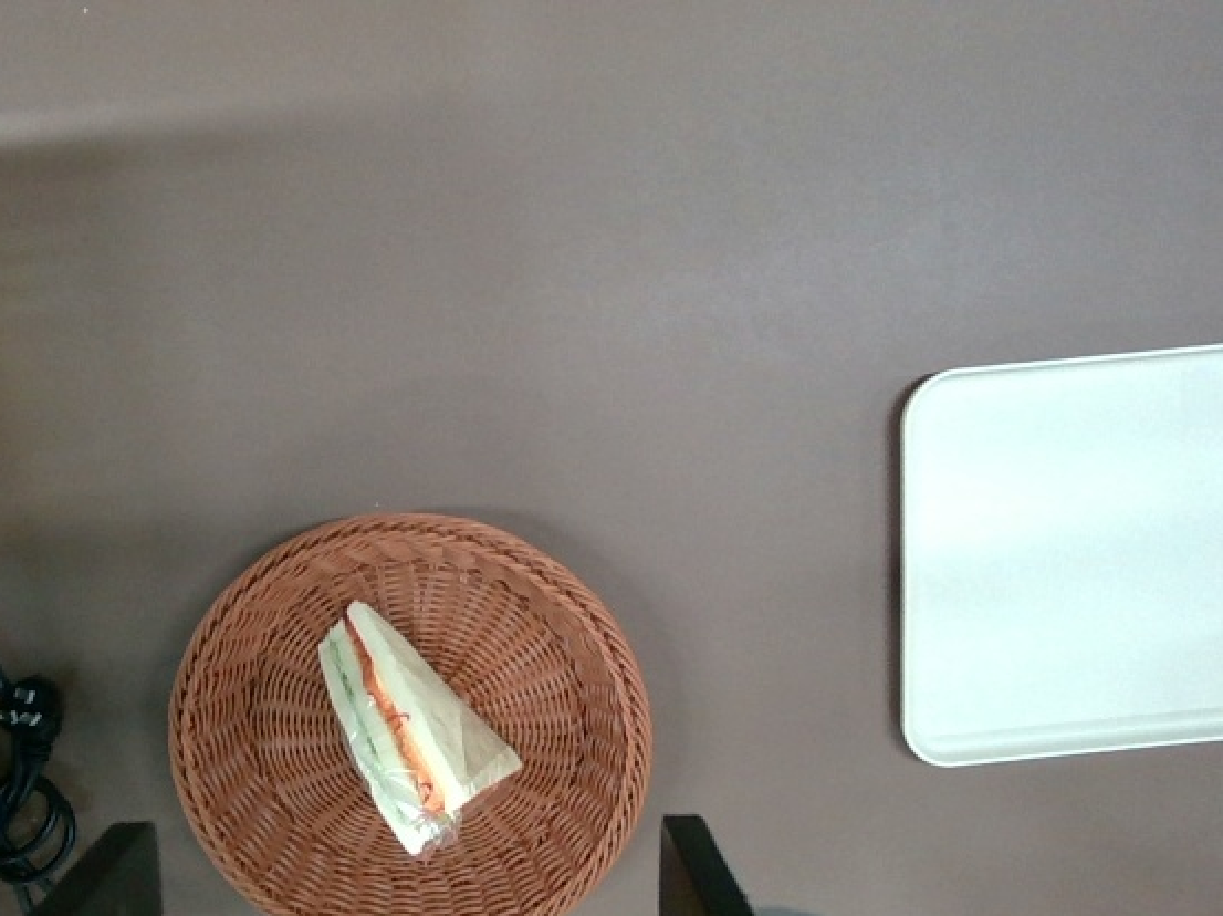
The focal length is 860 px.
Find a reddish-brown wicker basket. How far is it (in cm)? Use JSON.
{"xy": [281, 813], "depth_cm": 57.2}
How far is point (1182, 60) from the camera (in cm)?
50.1
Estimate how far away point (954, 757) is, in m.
0.58
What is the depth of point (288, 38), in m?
0.49
